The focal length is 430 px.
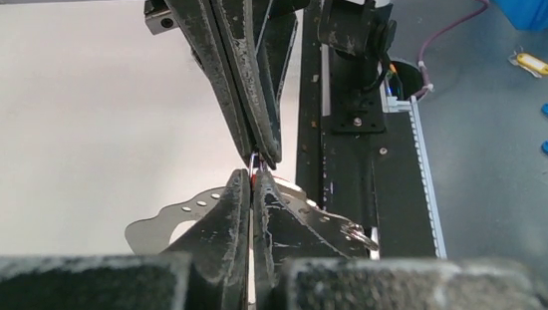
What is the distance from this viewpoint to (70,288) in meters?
0.033

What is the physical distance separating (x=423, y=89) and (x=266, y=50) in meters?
0.483

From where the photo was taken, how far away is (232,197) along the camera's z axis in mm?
114

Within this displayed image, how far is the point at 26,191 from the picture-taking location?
0.556 metres

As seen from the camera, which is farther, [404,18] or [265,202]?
[404,18]

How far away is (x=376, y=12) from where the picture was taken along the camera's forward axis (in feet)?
1.610

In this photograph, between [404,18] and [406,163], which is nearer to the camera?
[406,163]

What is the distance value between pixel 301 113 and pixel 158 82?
0.235m

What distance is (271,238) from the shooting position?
0.088 m

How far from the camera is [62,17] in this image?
2.625 ft

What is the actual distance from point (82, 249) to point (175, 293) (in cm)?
52.4

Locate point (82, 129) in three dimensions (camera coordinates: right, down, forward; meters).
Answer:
(-0.282, -0.038, 0.616)

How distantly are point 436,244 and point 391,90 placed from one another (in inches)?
9.41

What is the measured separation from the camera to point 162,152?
0.581 metres

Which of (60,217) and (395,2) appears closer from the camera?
(60,217)

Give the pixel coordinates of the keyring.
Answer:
(258,158)

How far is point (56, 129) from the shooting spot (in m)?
0.620

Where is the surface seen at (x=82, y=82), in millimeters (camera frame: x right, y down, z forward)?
(-314, -119, 680)

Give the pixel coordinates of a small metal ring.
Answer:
[358, 235]
